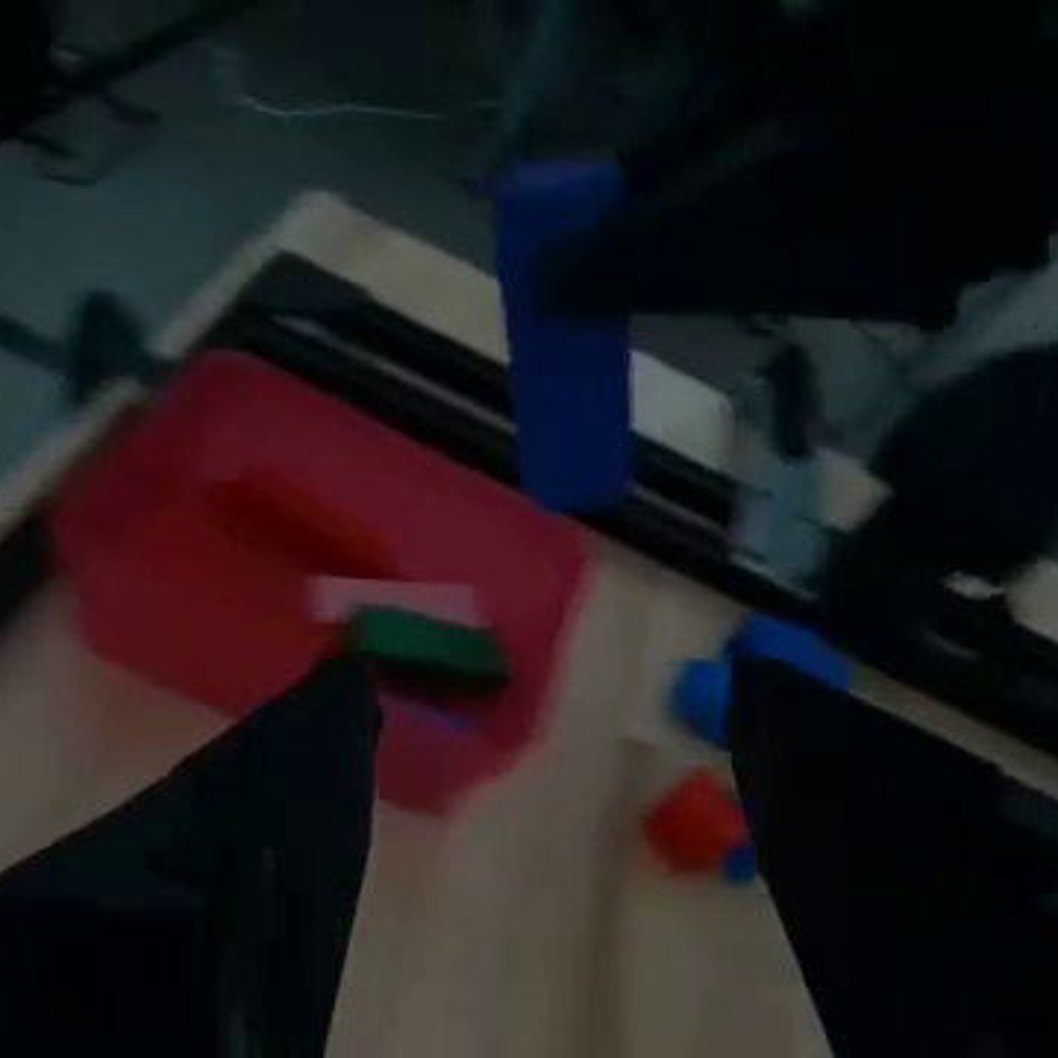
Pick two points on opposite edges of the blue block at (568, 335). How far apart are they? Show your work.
Physical size ≈ 2.5 cm
Edge pixels: (509, 338), (626, 333)
Apparent size = √((626 − 509)² + (338 − 333)²) = 117 px
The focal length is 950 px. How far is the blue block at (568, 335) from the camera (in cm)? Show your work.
Distance = focal length × physical size / apparent size = 950 × 2.5 / 117 = 20.3 cm
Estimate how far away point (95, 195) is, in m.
1.917
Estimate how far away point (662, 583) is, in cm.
50.2
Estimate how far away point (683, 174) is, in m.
0.179
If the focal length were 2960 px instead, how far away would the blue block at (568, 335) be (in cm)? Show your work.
Distance = focal length × physical size / apparent size = 2960 × 2.5 / 117 = 63.2 cm
